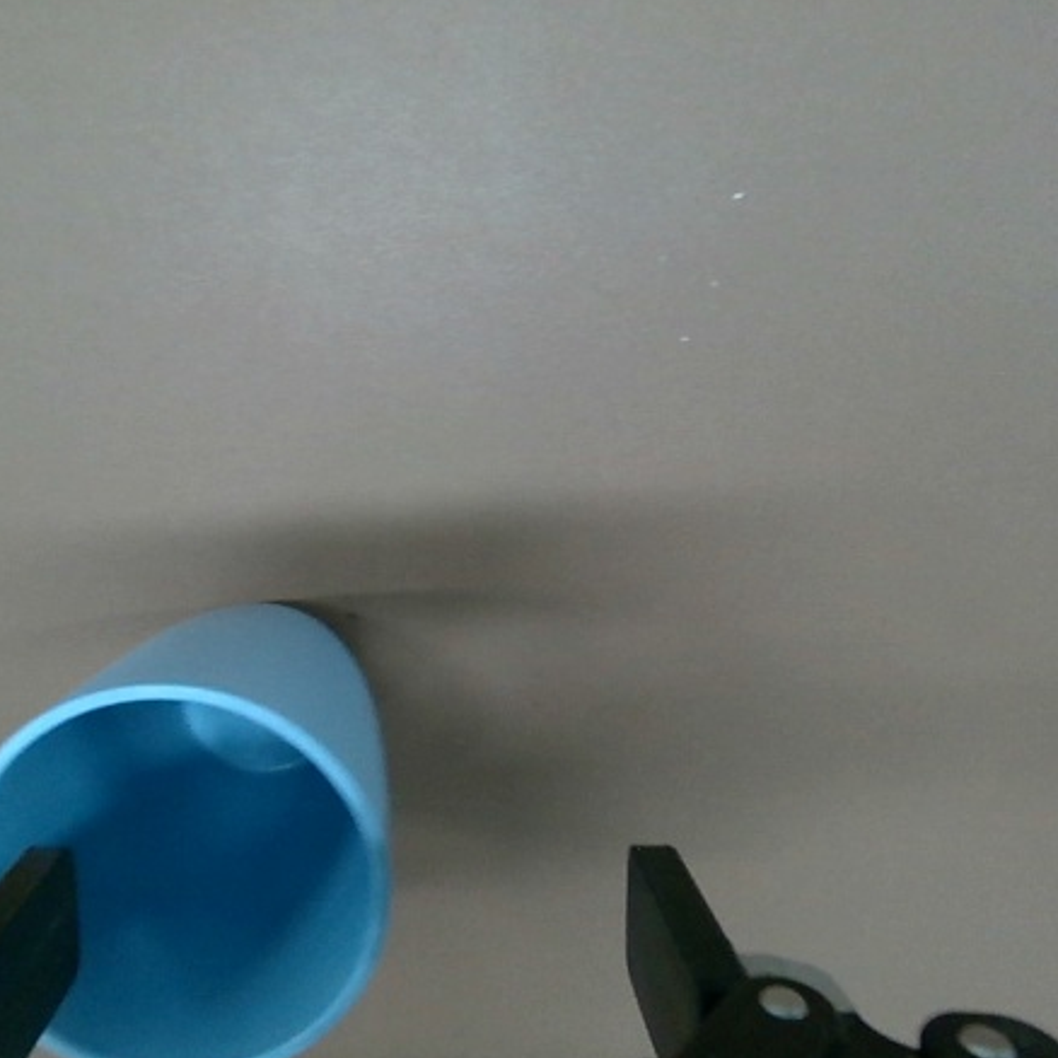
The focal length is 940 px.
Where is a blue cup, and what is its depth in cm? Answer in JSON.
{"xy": [208, 779], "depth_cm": 24.6}
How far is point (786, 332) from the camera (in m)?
0.240
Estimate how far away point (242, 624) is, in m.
0.223
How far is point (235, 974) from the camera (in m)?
0.185
